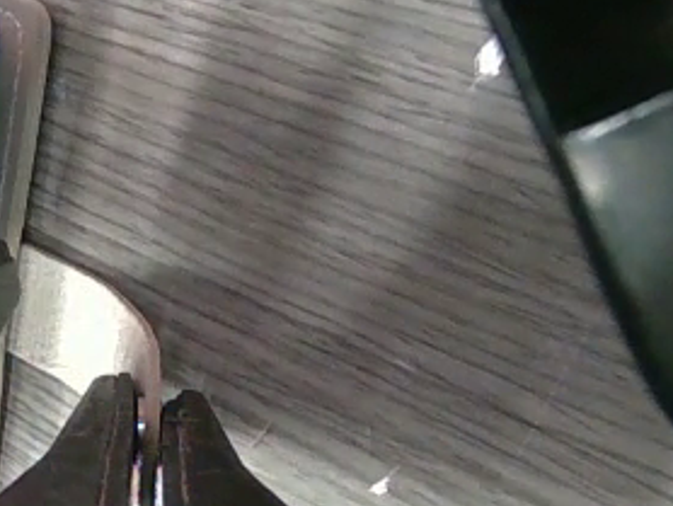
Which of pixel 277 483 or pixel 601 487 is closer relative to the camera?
pixel 601 487

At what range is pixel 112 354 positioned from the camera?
0.509 feet

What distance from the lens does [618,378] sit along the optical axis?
4.77 inches

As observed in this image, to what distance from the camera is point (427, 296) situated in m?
0.130

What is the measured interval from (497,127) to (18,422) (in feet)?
0.340

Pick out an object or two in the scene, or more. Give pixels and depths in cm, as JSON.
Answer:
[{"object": "pale card", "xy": [90, 320], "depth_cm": 15.6}]

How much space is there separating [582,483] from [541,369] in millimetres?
15

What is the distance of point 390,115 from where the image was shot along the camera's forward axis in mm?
127

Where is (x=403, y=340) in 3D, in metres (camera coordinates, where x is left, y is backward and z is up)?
(-0.009, -0.133, -0.012)

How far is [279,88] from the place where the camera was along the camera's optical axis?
133mm

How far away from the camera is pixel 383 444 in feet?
0.451

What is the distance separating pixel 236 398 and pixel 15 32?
66 millimetres

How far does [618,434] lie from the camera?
123 millimetres

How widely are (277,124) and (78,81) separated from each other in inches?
1.45

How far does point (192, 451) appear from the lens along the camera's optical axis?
0.370ft

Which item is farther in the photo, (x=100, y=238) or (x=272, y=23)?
(x=100, y=238)

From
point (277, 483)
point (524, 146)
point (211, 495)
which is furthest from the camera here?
point (277, 483)

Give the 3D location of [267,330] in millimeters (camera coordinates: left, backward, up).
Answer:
(11, -142, -12)
